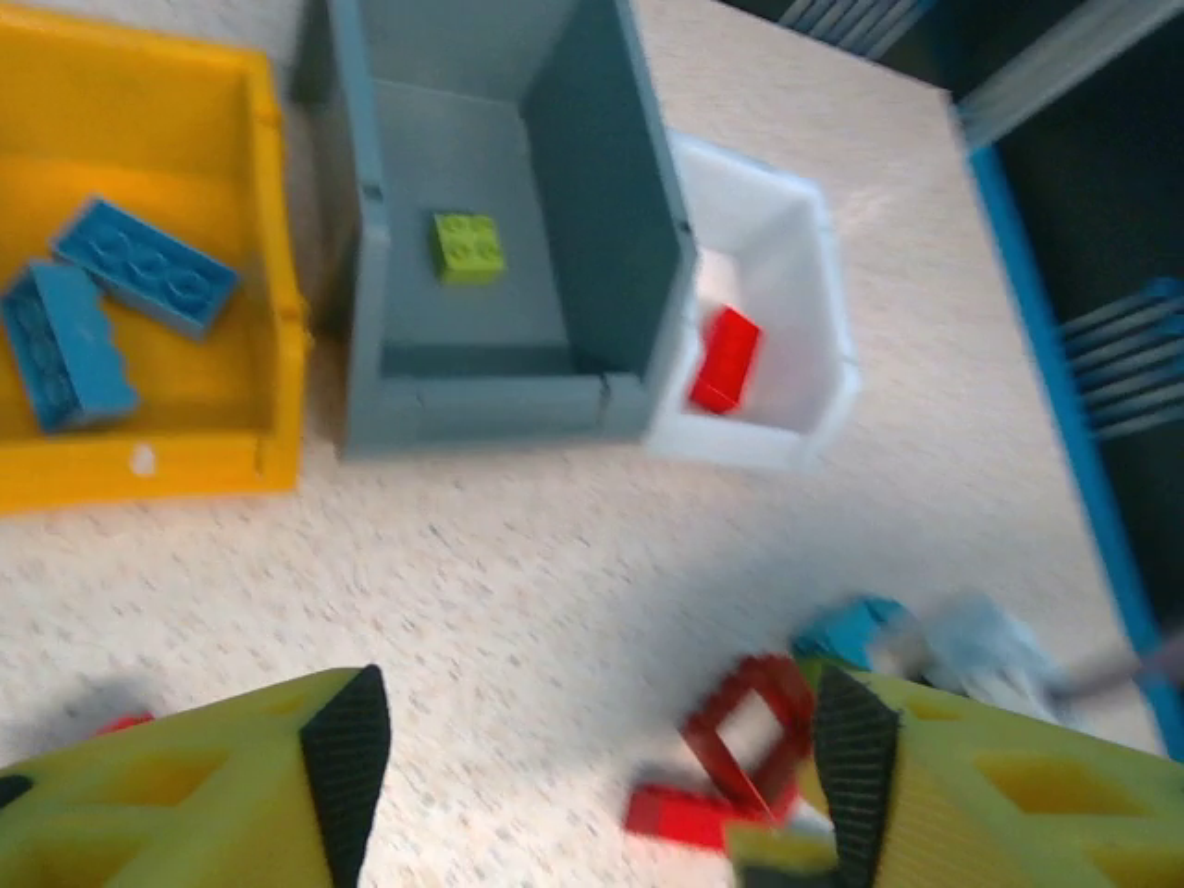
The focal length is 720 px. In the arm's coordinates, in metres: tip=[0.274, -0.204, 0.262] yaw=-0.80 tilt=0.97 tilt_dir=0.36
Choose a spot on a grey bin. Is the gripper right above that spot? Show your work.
Grey bin: at (611, 222)
Spot straight below the gripper: (296, 724)
Error right in the image ≈ 0.107 m
Error up in the image ≈ 0.243 m
Image right, in the arm's axes = (cos(yaw), sin(yaw)) = (cos(-0.80), sin(-0.80)) = (0.697, -0.717)
Image up, in the arm's axes = (-sin(yaw), cos(yaw)) = (0.717, 0.697)
Move = error right · image right + error up · image up = 0.107 · (0.697, -0.717) + 0.243 · (0.717, 0.697) = (0.249, 0.093) m
Goal = tip + move = (0.274, -0.204) + (0.249, 0.093) = (0.523, -0.111) m
Distance to move = √(0.249² + 0.093²) = 0.266 m
Lined up (within 0.02 m)? 0.266 ≥ 0.02, so no
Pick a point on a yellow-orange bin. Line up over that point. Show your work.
Yellow-orange bin: at (169, 465)
Spot straight below the gripper: (296, 724)
Error right in the image ≈ -0.066 m
Error up in the image ≈ 0.090 m
Image right, in the arm's axes = (cos(yaw), sin(yaw)) = (cos(-0.80), sin(-0.80)) = (0.697, -0.717)
Image up, in the arm's axes = (-sin(yaw), cos(yaw)) = (0.717, 0.697)
Move = error right · image right + error up · image up = -0.066 · (0.697, -0.717) + 0.090 · (0.717, 0.697) = (0.019, 0.110) m
Goal = tip + move = (0.274, -0.204) + (0.019, 0.110) = (0.293, -0.094) m
Distance to move = √(0.019² + 0.110²) = 0.112 m
Lined up to begin with (within 0.02 m)? 0.112 ≥ 0.02, so no
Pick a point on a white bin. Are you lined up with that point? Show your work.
White bin: at (814, 333)
Spot straight below the gripper: (296, 724)
Error right in the image ≈ 0.251 m
Error up in the image ≈ 0.221 m
Image right, in the arm's axes = (cos(yaw), sin(yaw)) = (cos(-0.80), sin(-0.80)) = (0.697, -0.717)
Image up, in the arm's axes = (-sin(yaw), cos(yaw)) = (0.717, 0.697)
Move = error right · image right + error up · image up = 0.251 · (0.697, -0.717) + 0.221 · (0.717, 0.697) = (0.333, -0.026) m
Goal = tip + move = (0.274, -0.204) + (0.333, -0.026) = (0.607, -0.230) m
Distance to move = √(0.333² + (-0.026)²) = 0.334 m
Lined up (within 0.02 m)? 0.334 ≥ 0.02, so no
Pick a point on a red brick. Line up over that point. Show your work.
Red brick: at (726, 357)
Spot straight below the gripper: (296, 724)
Error right in the image ≈ 0.213 m
Error up in the image ≈ 0.212 m
Image right, in the arm's axes = (cos(yaw), sin(yaw)) = (cos(-0.80), sin(-0.80)) = (0.697, -0.717)
Image up, in the arm's axes = (-sin(yaw), cos(yaw)) = (0.717, 0.697)
Move = error right · image right + error up · image up = 0.213 · (0.697, -0.717) + 0.212 · (0.717, 0.697) = (0.300, -0.005) m
Goal = tip + move = (0.274, -0.204) + (0.300, -0.005) = (0.574, -0.209) m
Distance to move = √(0.300² + (-0.005)²) = 0.300 m
Lined up to begin with (within 0.02 m)? 0.300 ≥ 0.02, so no
